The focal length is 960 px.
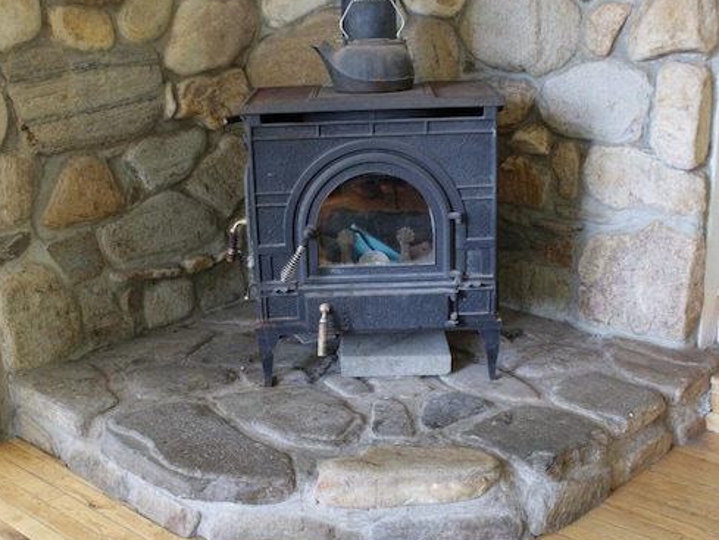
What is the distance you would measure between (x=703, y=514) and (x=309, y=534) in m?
0.88

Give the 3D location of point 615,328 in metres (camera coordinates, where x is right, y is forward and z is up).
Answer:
(0.72, 2.68, -0.16)

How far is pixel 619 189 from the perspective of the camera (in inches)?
102

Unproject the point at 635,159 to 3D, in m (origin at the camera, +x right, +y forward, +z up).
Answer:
(0.73, 2.55, 0.29)

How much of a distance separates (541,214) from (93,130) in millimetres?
1273

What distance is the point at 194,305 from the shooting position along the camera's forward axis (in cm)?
291

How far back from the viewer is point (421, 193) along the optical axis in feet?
7.55

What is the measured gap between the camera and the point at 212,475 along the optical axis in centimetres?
205

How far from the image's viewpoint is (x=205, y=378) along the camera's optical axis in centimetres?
248

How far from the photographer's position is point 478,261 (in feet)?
7.64

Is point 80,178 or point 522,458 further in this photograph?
point 80,178

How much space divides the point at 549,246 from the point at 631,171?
35 centimetres

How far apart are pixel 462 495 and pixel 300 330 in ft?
1.98

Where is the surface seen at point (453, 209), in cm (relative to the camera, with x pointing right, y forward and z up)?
(23, 230, 14)

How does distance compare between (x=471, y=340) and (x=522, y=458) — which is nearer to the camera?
(x=522, y=458)

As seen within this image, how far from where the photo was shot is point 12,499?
7.40ft

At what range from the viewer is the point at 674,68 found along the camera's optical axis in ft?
7.97

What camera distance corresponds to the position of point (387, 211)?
7.80 ft

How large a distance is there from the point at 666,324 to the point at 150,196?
1481mm

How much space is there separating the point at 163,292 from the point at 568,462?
1.31 meters
